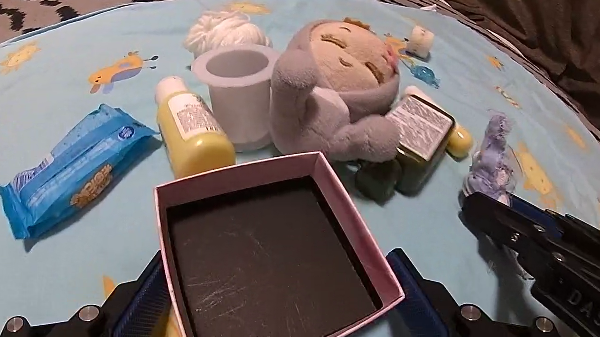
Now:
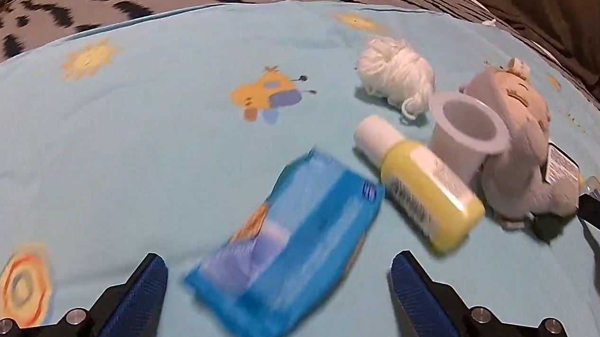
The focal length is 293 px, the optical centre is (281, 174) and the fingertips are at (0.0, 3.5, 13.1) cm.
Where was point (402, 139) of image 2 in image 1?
[177, 91]
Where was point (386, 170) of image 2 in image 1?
[156, 117]
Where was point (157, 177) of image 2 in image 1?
[24, 134]
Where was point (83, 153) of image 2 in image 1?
out of view
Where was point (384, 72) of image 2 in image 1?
[203, 41]
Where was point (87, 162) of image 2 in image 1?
out of view
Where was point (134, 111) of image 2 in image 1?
[29, 93]
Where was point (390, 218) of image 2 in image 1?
[154, 157]
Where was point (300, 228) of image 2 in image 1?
[59, 156]
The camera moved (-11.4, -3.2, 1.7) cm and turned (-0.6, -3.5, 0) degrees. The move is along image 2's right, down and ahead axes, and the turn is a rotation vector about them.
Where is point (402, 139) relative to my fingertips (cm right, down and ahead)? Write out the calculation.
Match in image 1: (177, 91)
Lens distortion: too large to triangulate
Estimated depth: about 14.3 cm
Right of the camera: about 6.3 cm
Down from the camera: about -1.9 cm
From the fingertips = (right, down, depth) - fingertips = (6.3, -1.9, 14.3) - (0.0, 3.5, 13.1) = (6.3, -5.4, 1.2) cm
Would the fingertips close on that exact spot? no
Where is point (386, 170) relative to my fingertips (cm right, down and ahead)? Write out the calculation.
Match in image 1: (156, 117)
Lens distortion: small
Corrected for the turn = (156, 117) rotated by (0.6, 3.5, 0) degrees = (176, 115)
Parallax in x = 176 - 386 = -210 px
Pixels from centre = 176 - 281 = -105 px
Depth = (focal length * move right - pixels from centre * move ahead) / parallax = (293 * (-11.4) - (-105) * 1.7) / (-210) = (-3340.2 - (-178.5)) / (-210) = -3161.7 / (-210) = 15.1 cm
Right of the camera: about 5.6 cm
Down from the camera: about -0.2 cm
From the fingertips = (right, down, depth) - fingertips = (5.6, -0.2, 15.1) - (0.0, 3.5, 13.1) = (5.6, -3.7, 2.0) cm
Would the fingertips close on that exact spot? no
